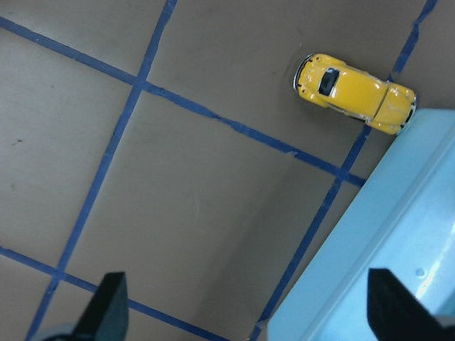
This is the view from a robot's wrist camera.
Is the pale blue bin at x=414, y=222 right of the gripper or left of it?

right

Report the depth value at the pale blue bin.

about 43.1 centimeters

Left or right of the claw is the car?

right

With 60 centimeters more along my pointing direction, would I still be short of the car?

no

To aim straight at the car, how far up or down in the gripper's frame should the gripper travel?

up by 8.5 centimeters

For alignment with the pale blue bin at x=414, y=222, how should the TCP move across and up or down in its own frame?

right by 20.5 centimeters, down by 6.5 centimeters

